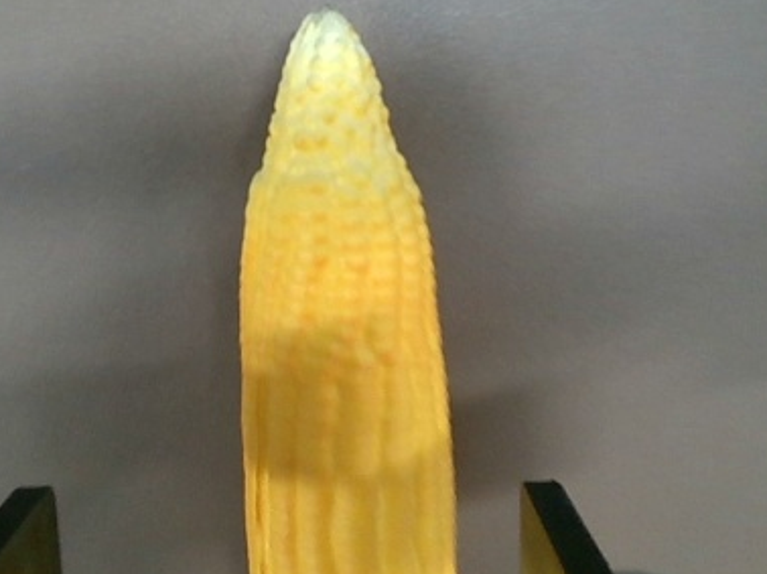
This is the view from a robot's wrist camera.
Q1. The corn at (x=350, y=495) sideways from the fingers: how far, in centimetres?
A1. 1.2 right

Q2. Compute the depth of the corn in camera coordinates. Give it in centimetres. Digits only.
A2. 15.3

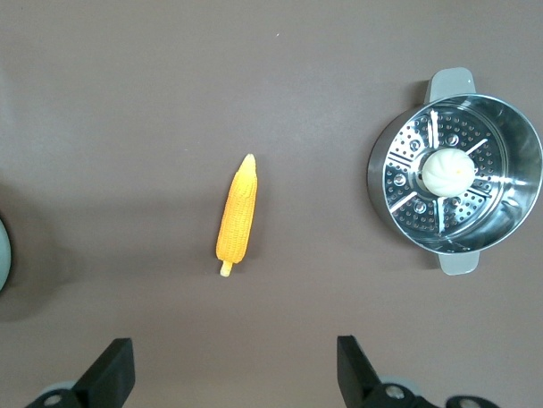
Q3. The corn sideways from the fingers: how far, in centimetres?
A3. 2.3 left

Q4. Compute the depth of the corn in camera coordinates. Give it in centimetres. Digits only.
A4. 55.6

